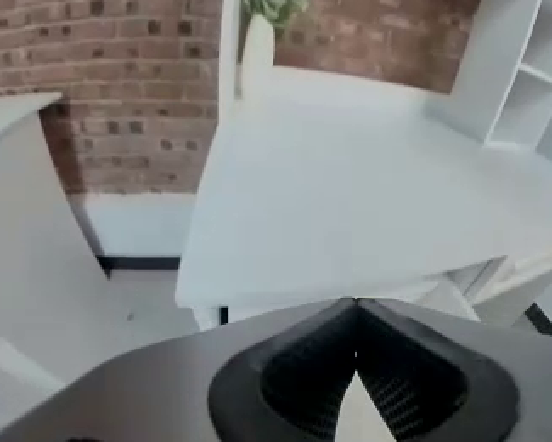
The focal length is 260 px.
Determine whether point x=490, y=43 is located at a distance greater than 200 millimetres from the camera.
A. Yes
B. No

A

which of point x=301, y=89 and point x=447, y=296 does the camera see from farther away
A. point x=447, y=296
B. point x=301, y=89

B

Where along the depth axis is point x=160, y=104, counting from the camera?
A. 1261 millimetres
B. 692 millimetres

B

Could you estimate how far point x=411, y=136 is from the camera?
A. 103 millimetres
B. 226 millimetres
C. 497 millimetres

C

